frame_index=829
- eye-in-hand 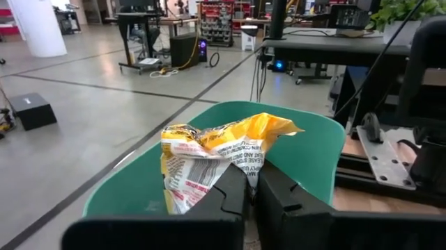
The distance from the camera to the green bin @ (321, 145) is 0.31 metres.
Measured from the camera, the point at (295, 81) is 3.51 metres away.
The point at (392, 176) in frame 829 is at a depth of 0.34 metres.
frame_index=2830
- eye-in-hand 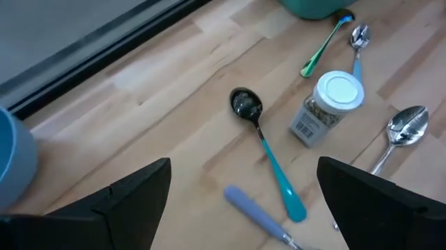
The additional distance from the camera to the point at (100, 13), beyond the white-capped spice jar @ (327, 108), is 0.18 metres.
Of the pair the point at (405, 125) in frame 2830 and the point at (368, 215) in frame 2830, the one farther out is the point at (405, 125) in frame 2830.
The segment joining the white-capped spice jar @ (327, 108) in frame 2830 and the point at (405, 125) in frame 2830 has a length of 0.16 metres.
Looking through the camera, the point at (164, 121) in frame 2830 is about 0.33 metres away.
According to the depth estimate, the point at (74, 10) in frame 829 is 5.68 metres from the camera.
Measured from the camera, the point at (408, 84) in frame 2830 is 0.34 metres away.
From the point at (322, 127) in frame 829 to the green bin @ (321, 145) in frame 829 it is 0.03 metres.
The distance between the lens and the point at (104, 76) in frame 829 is 3.80 metres.
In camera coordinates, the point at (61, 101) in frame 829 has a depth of 2.86 metres.
